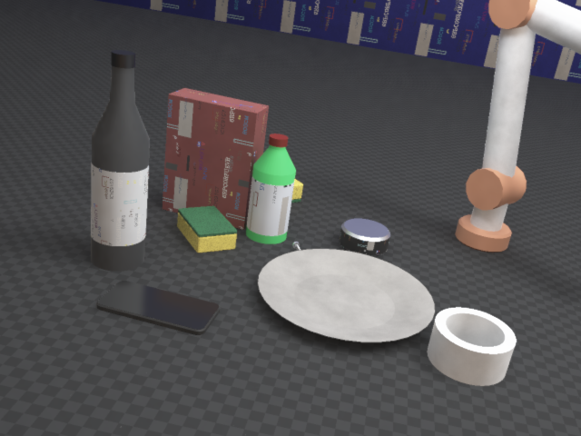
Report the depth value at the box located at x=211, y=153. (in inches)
about 41.9 inches
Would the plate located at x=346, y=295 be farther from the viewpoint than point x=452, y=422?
yes
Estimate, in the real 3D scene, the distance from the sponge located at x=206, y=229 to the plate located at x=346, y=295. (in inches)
about 9.6 inches
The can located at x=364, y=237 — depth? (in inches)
about 41.5 inches
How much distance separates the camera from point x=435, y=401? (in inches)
about 29.2 inches
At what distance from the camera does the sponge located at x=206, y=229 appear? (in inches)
about 39.5 inches
